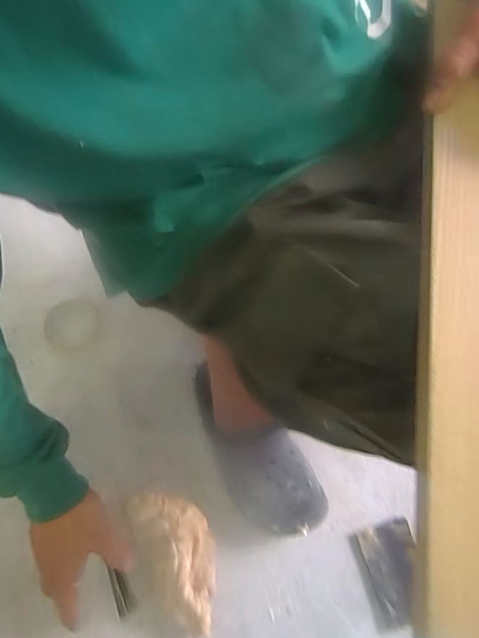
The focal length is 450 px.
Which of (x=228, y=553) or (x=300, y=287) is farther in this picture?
(x=228, y=553)

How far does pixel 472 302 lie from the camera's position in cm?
26.0

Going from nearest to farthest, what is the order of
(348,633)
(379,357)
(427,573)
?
(427,573)
(379,357)
(348,633)

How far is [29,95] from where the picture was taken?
21.3 centimetres

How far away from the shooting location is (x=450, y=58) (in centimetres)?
30.1

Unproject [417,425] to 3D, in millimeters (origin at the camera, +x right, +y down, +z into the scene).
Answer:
(99, 59, 247)

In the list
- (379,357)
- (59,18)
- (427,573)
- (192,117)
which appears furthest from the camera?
(379,357)

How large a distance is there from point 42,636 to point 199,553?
0.681 ft

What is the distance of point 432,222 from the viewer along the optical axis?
28.1 centimetres

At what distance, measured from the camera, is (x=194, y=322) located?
0.351 m

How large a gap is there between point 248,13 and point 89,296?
1.716 feet

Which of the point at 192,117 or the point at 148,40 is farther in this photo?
the point at 192,117

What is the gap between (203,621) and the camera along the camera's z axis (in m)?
0.512

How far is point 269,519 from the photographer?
55.2cm

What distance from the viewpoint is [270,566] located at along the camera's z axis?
1.868 ft

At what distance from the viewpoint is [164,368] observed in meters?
0.666

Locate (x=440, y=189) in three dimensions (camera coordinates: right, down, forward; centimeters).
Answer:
(12.9, -8.3, 28.8)

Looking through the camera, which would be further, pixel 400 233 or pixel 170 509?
pixel 170 509

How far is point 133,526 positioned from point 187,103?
50.1 centimetres

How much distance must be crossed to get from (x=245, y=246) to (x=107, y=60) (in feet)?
0.438

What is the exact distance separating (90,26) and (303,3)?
13.1cm

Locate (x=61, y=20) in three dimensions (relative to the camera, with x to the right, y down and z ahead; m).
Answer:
(-0.076, -0.126, 0.192)

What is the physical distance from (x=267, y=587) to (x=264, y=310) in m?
0.421
